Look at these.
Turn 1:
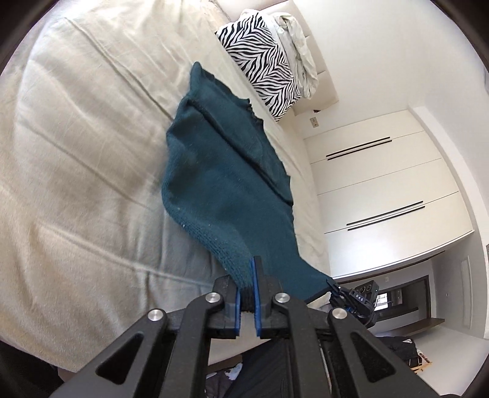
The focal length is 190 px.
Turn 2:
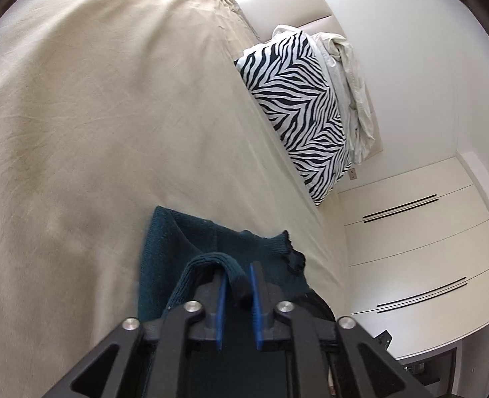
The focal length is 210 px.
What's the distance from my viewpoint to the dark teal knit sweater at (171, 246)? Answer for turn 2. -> 14.8 centimetres
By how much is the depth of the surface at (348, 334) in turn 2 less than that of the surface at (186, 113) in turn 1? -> 19.7 centimetres
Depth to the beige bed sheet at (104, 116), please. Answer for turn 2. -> 12.6 centimetres
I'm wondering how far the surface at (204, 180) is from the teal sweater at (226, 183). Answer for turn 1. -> 5.3 centimetres
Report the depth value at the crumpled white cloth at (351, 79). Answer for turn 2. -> 61.6 centimetres
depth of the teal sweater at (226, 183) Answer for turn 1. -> 31.3 centimetres
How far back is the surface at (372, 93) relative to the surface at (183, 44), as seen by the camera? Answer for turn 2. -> 112.0 centimetres
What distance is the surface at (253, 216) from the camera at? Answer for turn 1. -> 36.4 centimetres
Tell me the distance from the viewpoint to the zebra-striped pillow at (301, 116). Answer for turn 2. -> 56.5 centimetres
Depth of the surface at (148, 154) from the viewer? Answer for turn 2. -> 16.0 centimetres
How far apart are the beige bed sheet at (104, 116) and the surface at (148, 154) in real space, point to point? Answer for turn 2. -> 5.4 centimetres
